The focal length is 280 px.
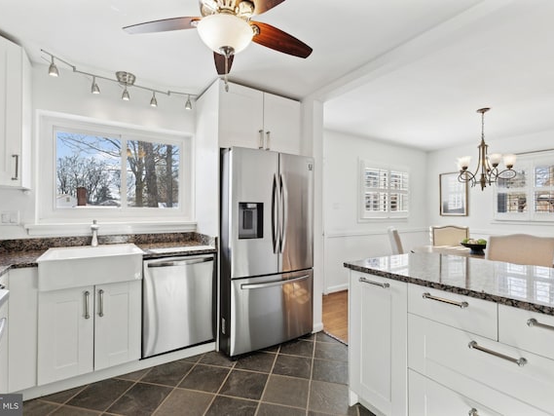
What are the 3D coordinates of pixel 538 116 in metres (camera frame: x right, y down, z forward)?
(3.40, -1.19, 3.76)

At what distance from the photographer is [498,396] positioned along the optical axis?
112 centimetres

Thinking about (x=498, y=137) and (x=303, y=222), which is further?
(x=498, y=137)

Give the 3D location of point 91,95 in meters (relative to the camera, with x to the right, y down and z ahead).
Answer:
(-1.65, -0.99, 2.40)

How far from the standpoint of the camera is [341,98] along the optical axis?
3.14 m

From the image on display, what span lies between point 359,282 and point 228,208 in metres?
1.20

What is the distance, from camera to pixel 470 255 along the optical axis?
10.3 ft

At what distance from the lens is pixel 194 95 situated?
113 inches

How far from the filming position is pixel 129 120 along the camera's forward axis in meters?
2.60

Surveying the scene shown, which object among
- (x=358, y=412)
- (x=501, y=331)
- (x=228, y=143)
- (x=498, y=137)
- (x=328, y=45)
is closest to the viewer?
(x=501, y=331)

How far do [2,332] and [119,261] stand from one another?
819 millimetres

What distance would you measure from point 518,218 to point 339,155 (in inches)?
122

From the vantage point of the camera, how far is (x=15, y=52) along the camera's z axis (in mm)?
1845

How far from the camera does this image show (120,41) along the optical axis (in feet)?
6.31

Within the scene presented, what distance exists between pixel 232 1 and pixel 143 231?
2.17 meters

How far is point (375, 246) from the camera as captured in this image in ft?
15.9

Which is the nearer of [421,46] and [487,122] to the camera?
[421,46]

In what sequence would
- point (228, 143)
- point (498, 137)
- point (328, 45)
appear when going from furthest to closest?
point (498, 137), point (228, 143), point (328, 45)

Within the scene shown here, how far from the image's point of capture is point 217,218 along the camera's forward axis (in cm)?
246

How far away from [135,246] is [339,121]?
3.00 metres

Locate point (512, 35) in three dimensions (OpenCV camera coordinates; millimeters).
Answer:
(1658, -1217, 2032)

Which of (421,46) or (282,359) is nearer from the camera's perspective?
(421,46)

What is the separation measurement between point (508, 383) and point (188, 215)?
2742mm
